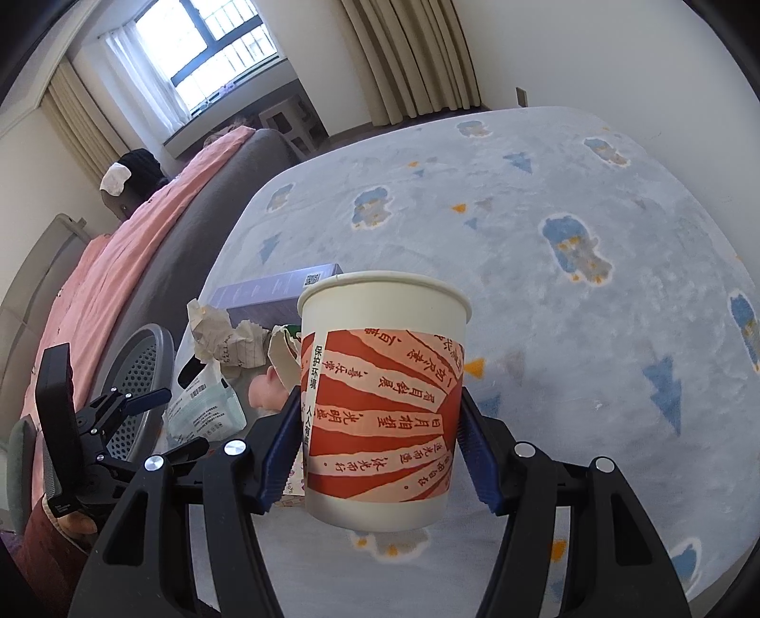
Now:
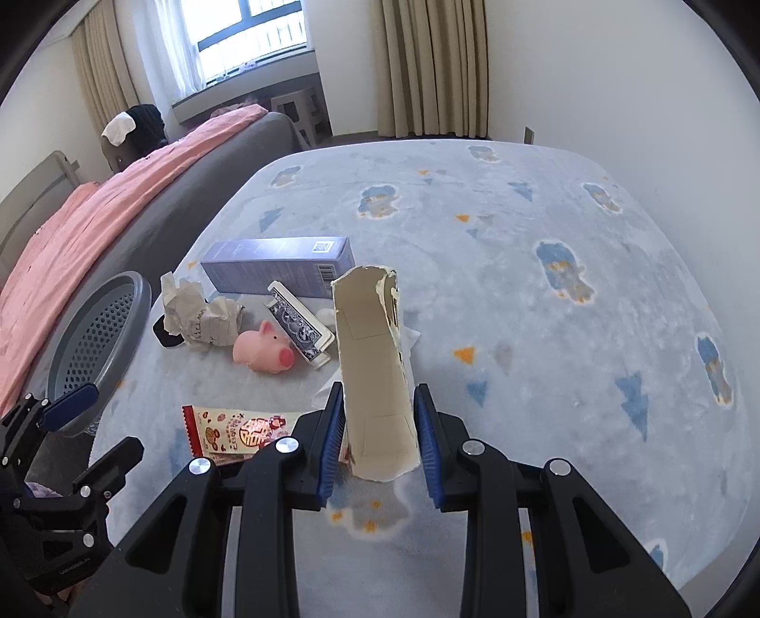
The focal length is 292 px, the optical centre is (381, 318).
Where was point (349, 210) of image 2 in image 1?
[343, 224]
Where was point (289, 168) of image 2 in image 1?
[282, 188]
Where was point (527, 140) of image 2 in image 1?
[521, 101]
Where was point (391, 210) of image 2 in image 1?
[385, 215]
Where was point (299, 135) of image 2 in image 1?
[292, 145]
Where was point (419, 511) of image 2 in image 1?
[438, 534]
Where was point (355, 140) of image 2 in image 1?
[347, 139]
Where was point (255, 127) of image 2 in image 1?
[246, 149]
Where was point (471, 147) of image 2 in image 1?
[460, 124]
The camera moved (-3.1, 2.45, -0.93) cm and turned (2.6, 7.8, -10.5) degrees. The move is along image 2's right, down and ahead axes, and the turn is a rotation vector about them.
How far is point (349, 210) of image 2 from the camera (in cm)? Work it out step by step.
In image 1: (343, 224)
Lens distortion: small
Without the rotation = (343, 224) rotated by (-2.6, -7.8, 10.5) degrees = (320, 227)
Disparity in x = 320 − 349 = -29 px
Pixels from centre = 320 − 381 = -61 px
Depth = (focal length × move right − pixels from centre × move ahead) ÷ disparity = (292 × (-3.1) − (-61) × (-0.93)) ÷ (-29) = (-905.2 − 56.73) ÷ (-29) = -961.93 ÷ (-29) = 33.2 cm
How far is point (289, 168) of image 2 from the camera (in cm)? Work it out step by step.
In image 1: (282, 188)
Lens distortion: too large to triangulate
Depth ≈ 46.4 cm
